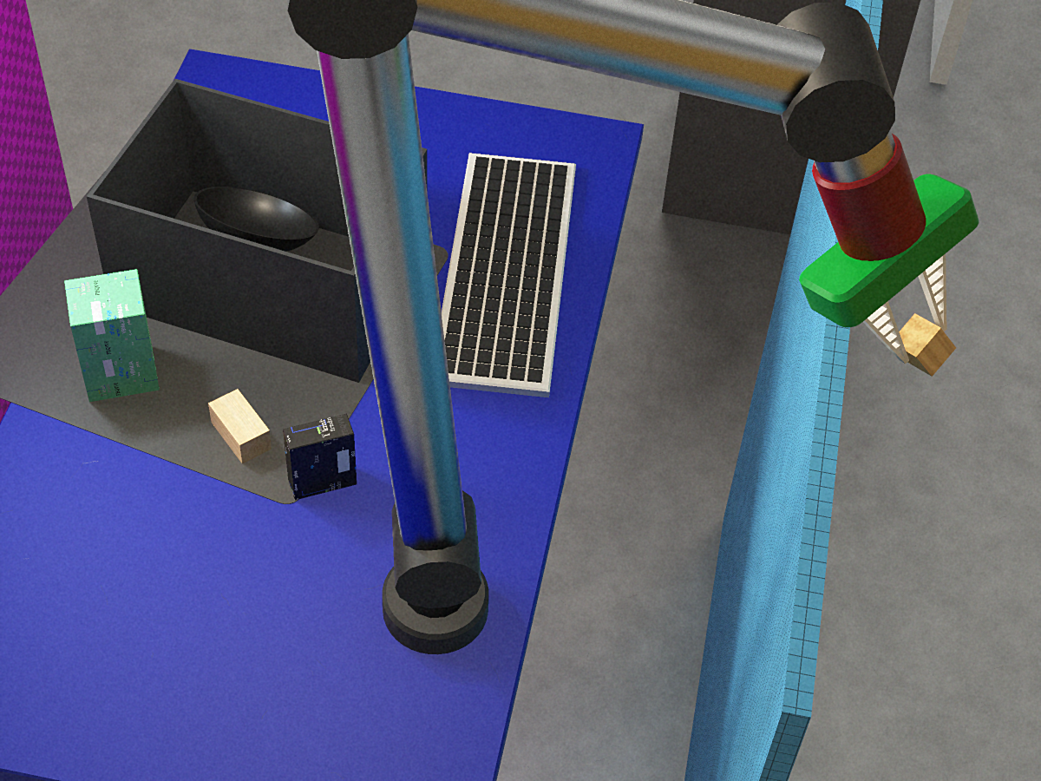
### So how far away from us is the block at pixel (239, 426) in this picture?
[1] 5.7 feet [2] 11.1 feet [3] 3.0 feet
1

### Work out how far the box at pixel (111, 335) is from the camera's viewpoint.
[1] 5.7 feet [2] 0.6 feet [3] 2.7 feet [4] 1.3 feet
1

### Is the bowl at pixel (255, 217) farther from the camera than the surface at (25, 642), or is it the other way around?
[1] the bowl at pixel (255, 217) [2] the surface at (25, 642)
1

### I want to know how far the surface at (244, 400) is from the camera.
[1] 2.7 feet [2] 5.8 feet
2

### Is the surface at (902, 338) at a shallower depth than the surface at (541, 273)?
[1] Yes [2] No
1

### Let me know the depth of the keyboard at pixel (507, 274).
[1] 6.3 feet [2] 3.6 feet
1

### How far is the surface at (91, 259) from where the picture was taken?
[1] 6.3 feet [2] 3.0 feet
1

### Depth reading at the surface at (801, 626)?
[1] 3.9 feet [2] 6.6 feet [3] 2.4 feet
1

